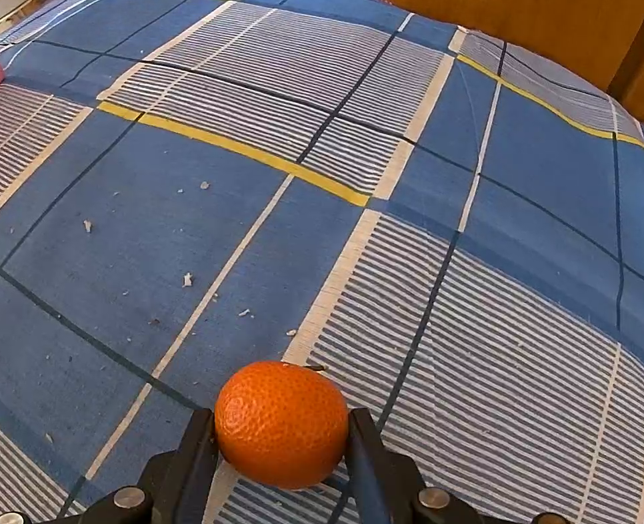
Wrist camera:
Point <461, 338> sits 0.150 meters from the camera.
Between point <180, 458> and point <271, 520>, the distance is 0.046 meters.
Point <58, 89> sits 0.213 meters from the camera.
Of point <48, 183> and point <161, 480>, the camera is farther from point <48, 183>.
A straight line from point <485, 93> to point <161, 480> would be 0.266 meters long.
